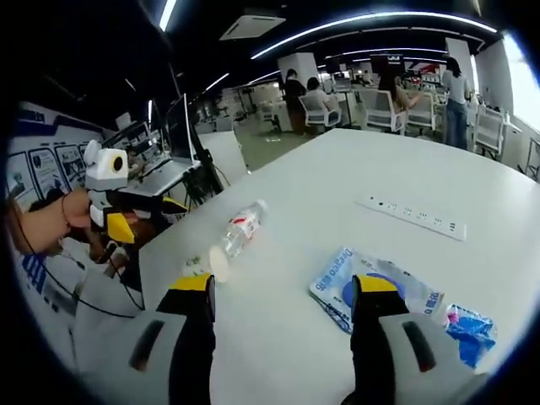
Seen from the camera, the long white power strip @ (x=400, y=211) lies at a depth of 13.6 in.
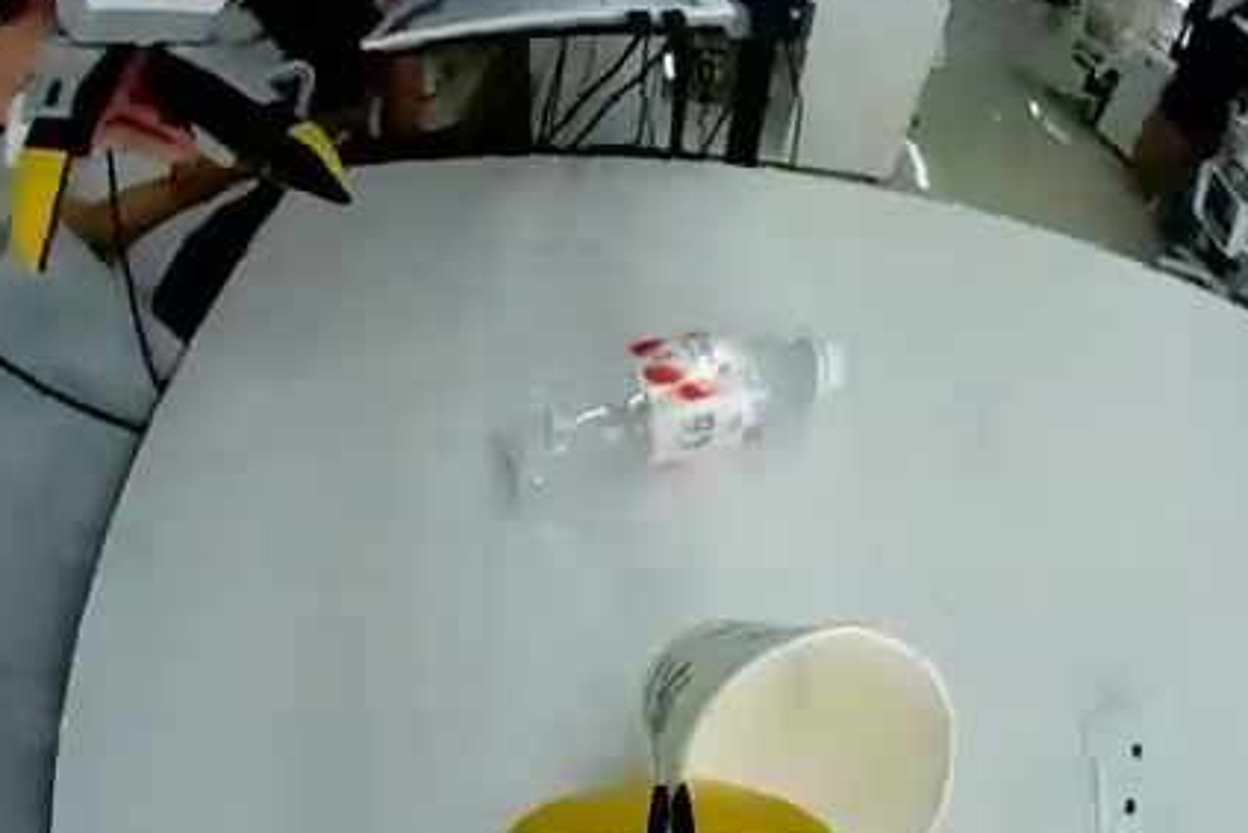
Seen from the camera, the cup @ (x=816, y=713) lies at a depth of 4.6 in.
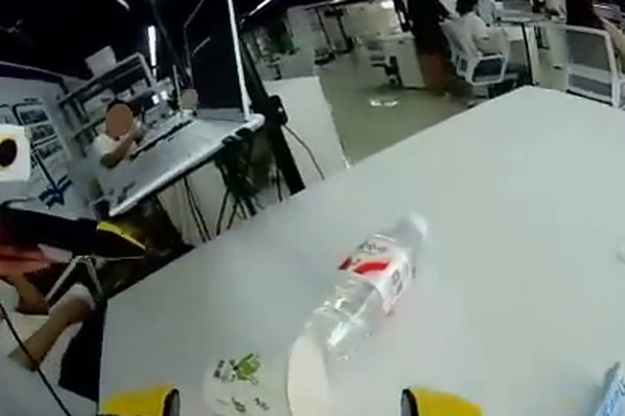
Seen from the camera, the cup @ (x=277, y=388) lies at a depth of 7.6 in.
